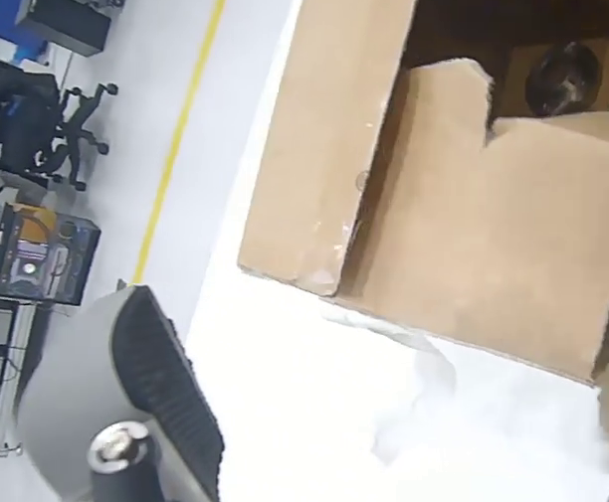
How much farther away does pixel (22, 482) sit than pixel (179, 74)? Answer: Something like 0.68 meters.
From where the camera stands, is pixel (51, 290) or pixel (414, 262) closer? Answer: Pixel (414, 262) is closest.
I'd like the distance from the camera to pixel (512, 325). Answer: Around 0.17 meters.
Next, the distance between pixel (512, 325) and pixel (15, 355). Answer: roughly 3.61 meters
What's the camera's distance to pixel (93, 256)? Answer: Roughly 2.95 meters.
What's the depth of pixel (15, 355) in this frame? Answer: It's about 3.21 meters away.
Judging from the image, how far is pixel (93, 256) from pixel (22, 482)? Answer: Roughly 1.62 meters.
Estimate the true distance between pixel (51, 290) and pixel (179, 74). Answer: Roughly 1.37 meters in a straight line.
